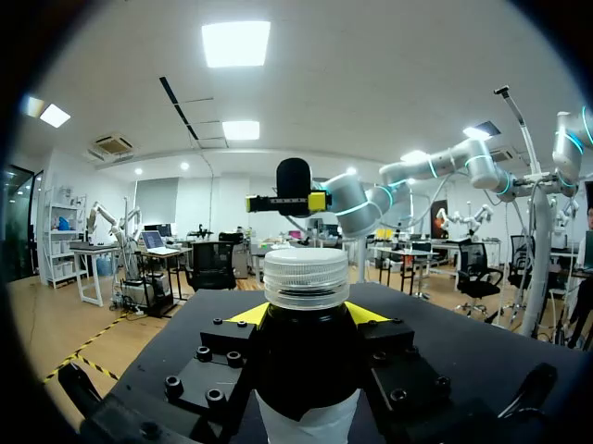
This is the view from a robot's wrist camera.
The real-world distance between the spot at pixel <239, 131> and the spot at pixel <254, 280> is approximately 8.8 ft.
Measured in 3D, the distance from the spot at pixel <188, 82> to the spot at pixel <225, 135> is 4.2 ft.
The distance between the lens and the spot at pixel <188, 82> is 4.5 ft.
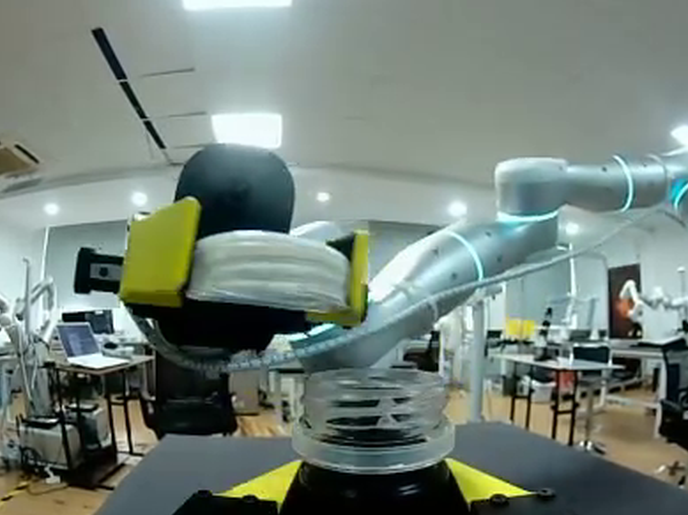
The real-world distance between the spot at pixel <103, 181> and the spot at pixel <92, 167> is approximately 0.7 ft.
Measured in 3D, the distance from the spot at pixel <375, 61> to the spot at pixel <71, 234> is 15.3 ft.
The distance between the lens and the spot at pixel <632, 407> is 10.9 ft.
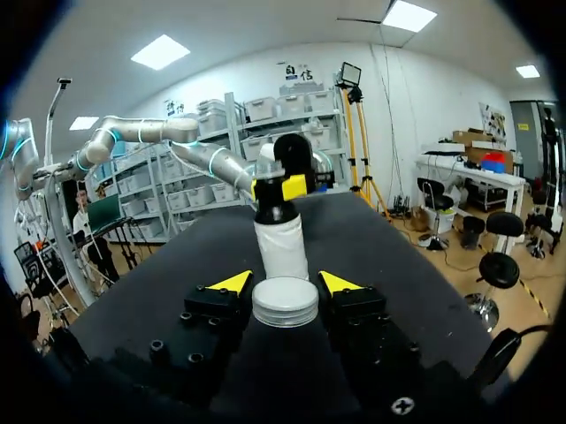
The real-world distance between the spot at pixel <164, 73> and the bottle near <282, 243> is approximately 10.3 ft.
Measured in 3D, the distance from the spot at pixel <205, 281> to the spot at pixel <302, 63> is 8.8 ft.
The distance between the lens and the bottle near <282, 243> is 0.8 ft.
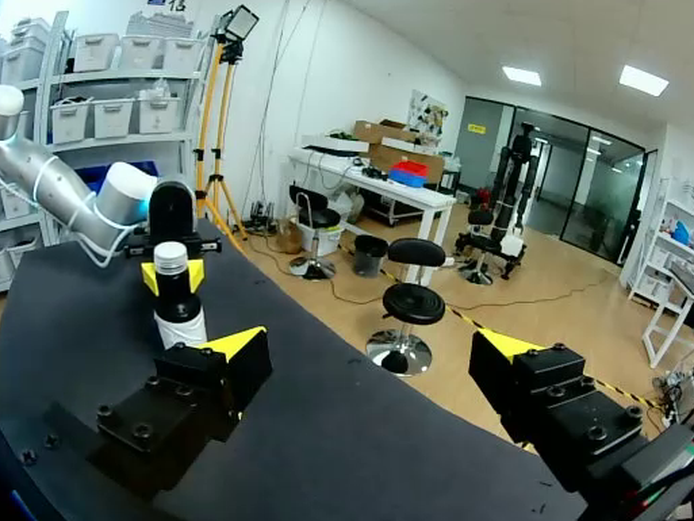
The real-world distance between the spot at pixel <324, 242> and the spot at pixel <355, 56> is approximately 7.1 ft.
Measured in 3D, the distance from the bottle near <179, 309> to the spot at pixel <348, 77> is 10.6 ft.
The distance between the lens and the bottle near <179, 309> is 0.9 ft.
